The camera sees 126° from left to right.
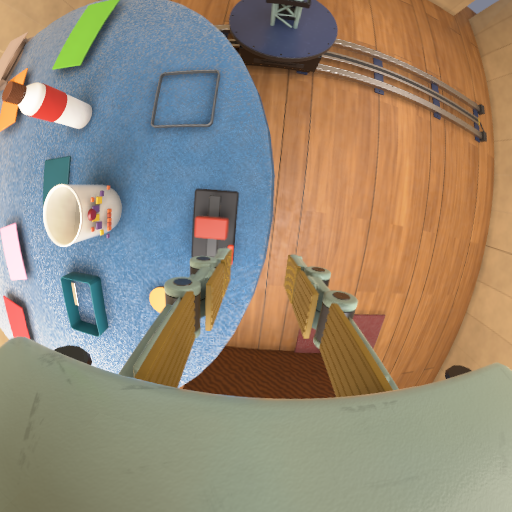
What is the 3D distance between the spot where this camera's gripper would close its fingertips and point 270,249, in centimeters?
97.5

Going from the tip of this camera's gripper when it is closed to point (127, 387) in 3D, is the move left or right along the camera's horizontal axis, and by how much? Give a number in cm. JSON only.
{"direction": "left", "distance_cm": 2.1}

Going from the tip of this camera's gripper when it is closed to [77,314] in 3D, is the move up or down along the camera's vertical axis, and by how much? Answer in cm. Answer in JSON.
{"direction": "down", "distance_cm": 13.2}

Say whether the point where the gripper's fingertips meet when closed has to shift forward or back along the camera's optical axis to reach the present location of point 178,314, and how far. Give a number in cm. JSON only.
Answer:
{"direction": "back", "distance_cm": 10.6}

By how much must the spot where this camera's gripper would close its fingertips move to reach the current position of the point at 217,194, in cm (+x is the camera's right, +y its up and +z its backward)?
(-7.0, 12.5, -19.3)

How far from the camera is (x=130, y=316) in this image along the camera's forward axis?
0.462m

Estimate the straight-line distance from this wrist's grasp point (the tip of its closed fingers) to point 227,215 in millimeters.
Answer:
227

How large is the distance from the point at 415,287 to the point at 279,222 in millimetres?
977

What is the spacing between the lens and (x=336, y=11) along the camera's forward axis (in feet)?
2.588

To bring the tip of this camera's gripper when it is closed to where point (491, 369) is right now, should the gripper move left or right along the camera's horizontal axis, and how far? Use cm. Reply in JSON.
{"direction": "right", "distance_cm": 5.1}

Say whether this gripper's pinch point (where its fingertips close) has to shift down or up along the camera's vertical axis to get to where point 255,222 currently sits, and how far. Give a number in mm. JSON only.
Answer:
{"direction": "up", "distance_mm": 77}

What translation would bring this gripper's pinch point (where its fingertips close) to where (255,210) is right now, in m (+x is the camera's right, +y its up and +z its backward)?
(-0.003, 0.098, -0.206)

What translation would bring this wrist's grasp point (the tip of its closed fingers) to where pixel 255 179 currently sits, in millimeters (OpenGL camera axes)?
(-3, 151, -192)

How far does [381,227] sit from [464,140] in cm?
96.9

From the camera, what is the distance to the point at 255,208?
0.405 metres

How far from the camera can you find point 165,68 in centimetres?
33.0

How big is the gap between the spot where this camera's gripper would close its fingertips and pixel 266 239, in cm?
23.3

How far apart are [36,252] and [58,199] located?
0.284m

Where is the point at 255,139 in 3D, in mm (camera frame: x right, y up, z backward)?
(-1, 205, -373)

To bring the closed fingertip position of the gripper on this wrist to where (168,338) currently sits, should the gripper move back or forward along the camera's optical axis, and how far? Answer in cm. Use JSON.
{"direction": "back", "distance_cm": 12.2}
